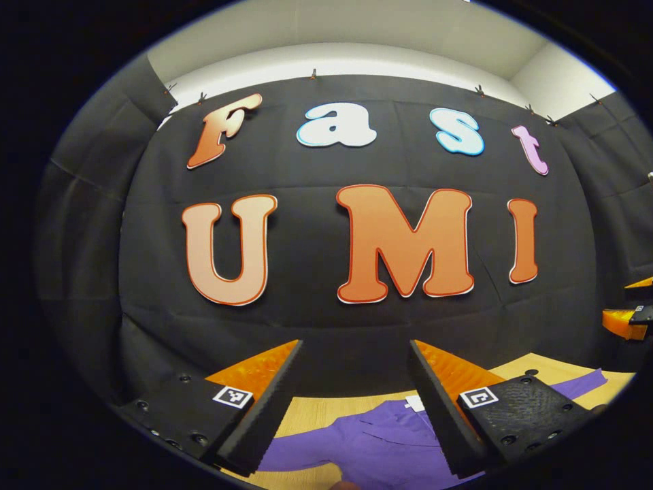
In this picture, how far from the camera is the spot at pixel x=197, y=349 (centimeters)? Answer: 52.9 centimeters from the camera.
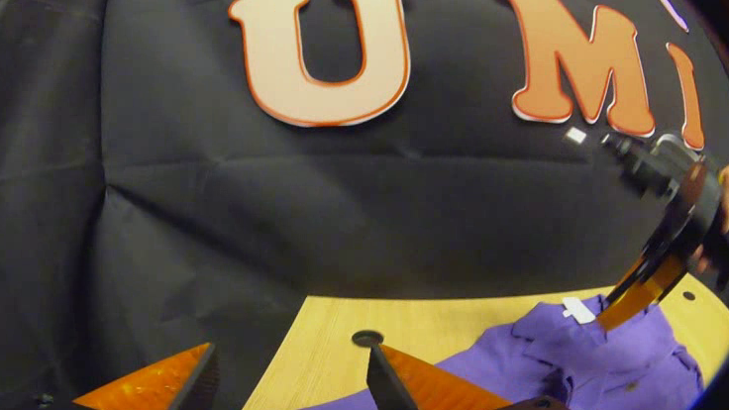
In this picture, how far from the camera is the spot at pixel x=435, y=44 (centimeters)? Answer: 47.4 centimeters from the camera.
